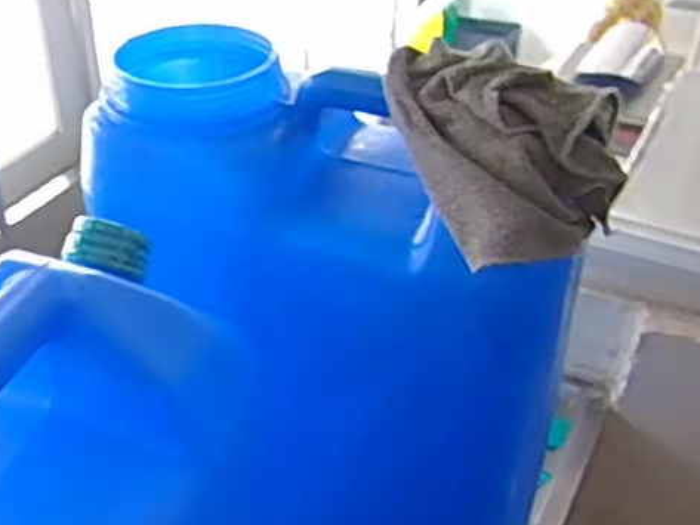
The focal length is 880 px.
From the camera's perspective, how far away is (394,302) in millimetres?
514

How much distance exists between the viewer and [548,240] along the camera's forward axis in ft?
1.588

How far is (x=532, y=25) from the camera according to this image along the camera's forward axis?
244.9cm

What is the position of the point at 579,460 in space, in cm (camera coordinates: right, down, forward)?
(20.9, 18.2, 81.5)

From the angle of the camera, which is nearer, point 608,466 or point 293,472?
point 293,472

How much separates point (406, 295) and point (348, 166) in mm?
111

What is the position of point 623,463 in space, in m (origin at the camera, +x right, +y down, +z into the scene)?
(0.270, 0.200, 0.886)

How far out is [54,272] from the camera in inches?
14.13

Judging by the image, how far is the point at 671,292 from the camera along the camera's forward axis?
814mm

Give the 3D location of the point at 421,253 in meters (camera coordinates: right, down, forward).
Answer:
(0.039, -0.005, 0.497)

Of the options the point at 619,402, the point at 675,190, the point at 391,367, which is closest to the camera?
the point at 391,367

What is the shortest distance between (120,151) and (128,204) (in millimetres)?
34

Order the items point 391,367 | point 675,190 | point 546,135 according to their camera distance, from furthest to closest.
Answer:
point 675,190 → point 391,367 → point 546,135

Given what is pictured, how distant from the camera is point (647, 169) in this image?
1.170 m

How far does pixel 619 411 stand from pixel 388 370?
407 mm

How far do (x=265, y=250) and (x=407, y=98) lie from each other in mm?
127

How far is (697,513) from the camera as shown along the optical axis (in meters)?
0.878

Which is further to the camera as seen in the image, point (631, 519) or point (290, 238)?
point (631, 519)

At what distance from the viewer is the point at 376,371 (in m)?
0.541

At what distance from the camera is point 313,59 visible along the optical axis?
2833 mm

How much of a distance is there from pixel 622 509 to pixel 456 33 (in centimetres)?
177.2

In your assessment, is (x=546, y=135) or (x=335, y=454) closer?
(x=546, y=135)

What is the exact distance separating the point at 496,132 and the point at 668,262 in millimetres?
392
